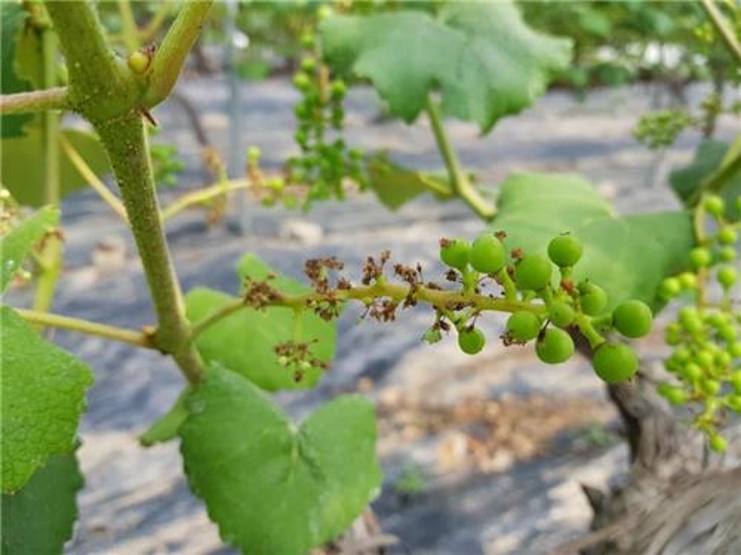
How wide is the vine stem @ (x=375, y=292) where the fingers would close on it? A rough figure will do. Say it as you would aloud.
Three millimetres.
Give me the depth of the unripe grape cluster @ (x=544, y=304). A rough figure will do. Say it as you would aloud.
Two hundred fifty-three millimetres.
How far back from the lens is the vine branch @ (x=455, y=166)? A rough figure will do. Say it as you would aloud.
Five hundred fifteen millimetres.
